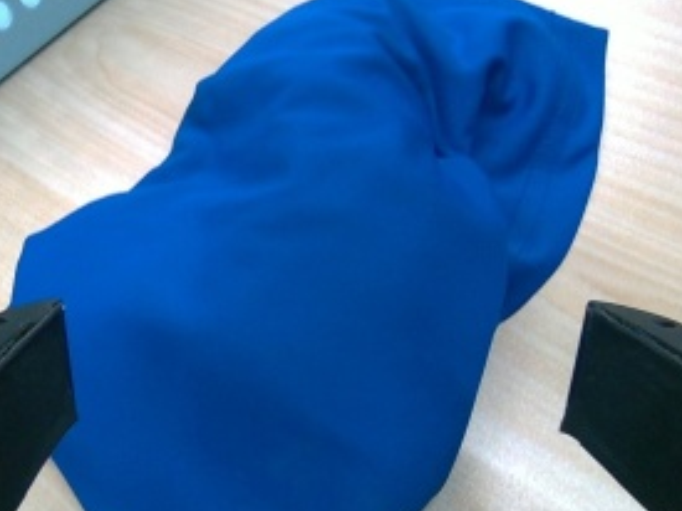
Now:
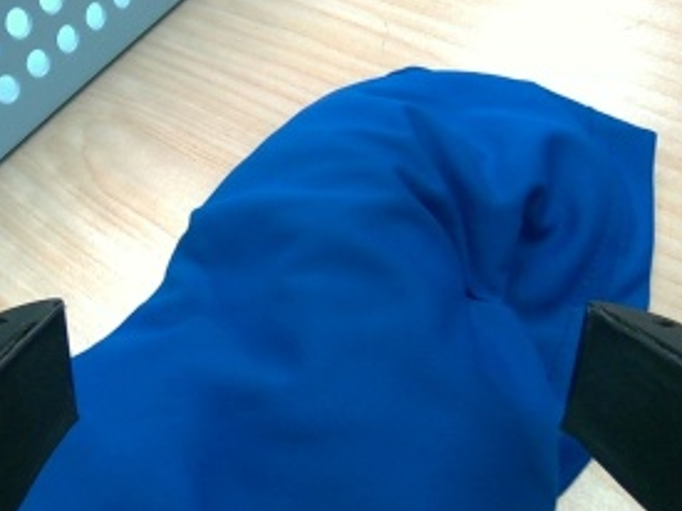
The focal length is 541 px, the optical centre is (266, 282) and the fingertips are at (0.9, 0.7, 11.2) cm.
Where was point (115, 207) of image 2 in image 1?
[127, 100]
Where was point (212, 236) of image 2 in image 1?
[215, 102]
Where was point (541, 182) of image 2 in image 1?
[502, 58]
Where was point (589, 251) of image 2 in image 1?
[544, 122]
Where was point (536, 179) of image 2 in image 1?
[498, 54]
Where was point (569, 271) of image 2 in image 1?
[527, 139]
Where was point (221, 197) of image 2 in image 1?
[224, 70]
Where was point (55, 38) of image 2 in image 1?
out of view
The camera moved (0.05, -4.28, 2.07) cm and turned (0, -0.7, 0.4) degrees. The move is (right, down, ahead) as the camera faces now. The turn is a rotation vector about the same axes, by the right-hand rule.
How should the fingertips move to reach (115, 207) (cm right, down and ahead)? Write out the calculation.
Match in image 1: (127, 100)
Lens distortion: small
Corrected for the turn = (127, 100) rotated by (0, 0.7, -0.4) degrees = (133, 102)
Parallax in y = 102 - 207 = -105 px
Pixels from centre = 102 - 282 = -180 px
Depth = (focal length · move down - pixels from centre · move ahead) / parallax = (541 · (-4.28) - (-180) · 2.07) / (-105) = (-2315.48 - (-372.6)) / (-105) = -1942.88 / (-105) = 18.5 cm
Right of the camera = (x - centre x) · depth / focal length = (115 - 266) · 18.5 / 541 = -5.2 cm
Down from the camera = (y - centre y) · depth / focal length = (207 - 282) · 18.5 / 541 = -2.6 cm
Offset = (right, down, depth) - fingertips = (-5.2, -2.6, 18.5) - (0.9, 0.7, 11.2) = (-6.1, -3.3, 7.3) cm
Between the fingers? no
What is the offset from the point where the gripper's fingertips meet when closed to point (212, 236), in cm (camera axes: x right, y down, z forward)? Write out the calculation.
Match in image 1: (215, 102)
Lens distortion: small
Corrected for the turn = (215, 102) rotated by (0, 0.7, -0.4) degrees = (220, 103)
Parallax in y = 103 - 236 = -133 px
Pixels from centre = 103 - 282 = -179 px
Depth = (focal length · move down - pixels from centre · move ahead) / parallax = (541 · (-4.28) - (-179) · 2.07) / (-133) = (-2315.48 - (-370.53)) / (-133) = -1944.95 / (-133) = 14.6 cm
Right of the camera = (x - centre x) · depth / focal length = (212 - 266) · 14.6 / 541 = -1.5 cm
Down from the camera = (y - centre y) · depth / focal length = (236 - 282) · 14.6 / 541 = -1.2 cm
Offset = (right, down, depth) - fingertips = (-1.5, -1.2, 14.6) - (0.9, 0.7, 11.2) = (-2.4, -1.9, 3.4) cm
Between the fingers? no
